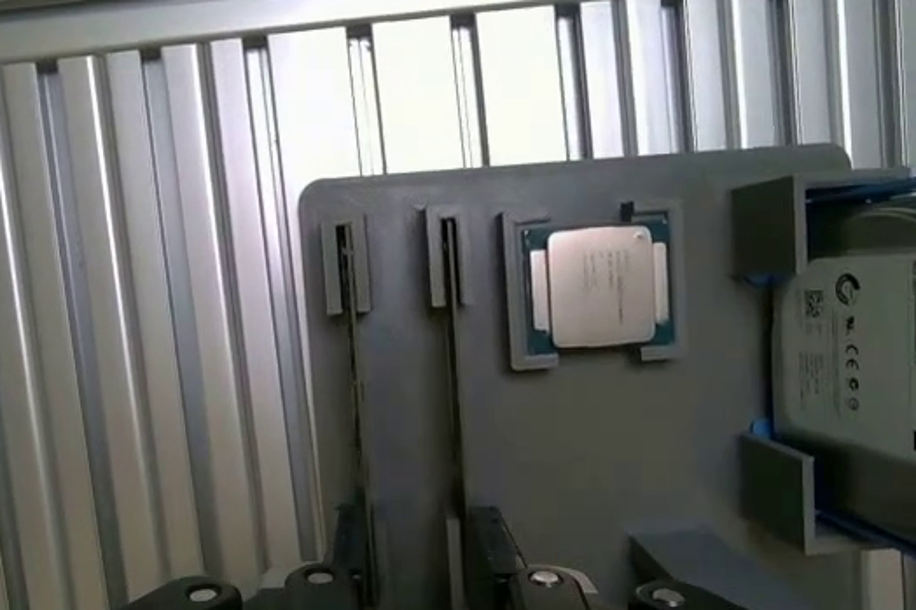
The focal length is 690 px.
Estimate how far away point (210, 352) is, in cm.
27.1
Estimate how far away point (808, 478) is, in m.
0.22
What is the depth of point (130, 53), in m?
0.27
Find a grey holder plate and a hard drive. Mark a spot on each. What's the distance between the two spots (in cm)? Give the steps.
Grey holder plate: pixel (589, 481), depth ≈ 26.1 cm
Hard drive: pixel (852, 359), depth ≈ 21.2 cm
Difference in the image plane ≈ 8.2 cm
Depth difference = 26.1 - 21.2 = 4.9 cm
Total distance = √(difference in the image plane² + depth difference²) = √(8.2² + 4.9²) = 9.6 cm
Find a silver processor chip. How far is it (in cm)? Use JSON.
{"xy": [600, 287], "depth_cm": 24.3}
